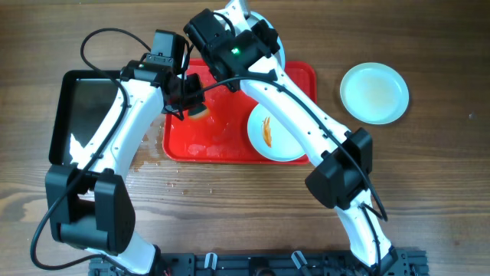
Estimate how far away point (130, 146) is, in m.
0.493
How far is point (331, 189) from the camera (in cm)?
49.7
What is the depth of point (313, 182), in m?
0.540
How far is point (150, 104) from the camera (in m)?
0.540
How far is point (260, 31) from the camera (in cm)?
65.9
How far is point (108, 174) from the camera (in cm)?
43.2
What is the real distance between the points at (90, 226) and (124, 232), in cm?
4.3
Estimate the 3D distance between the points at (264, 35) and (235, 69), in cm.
16.9
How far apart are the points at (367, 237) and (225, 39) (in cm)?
42.6
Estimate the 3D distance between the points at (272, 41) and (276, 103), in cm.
19.1
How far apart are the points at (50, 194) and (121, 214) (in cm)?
8.9
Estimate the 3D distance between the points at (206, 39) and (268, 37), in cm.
13.2
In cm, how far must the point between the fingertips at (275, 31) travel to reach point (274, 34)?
2.0
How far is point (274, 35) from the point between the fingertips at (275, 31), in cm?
2.3
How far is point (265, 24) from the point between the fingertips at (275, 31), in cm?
10.5
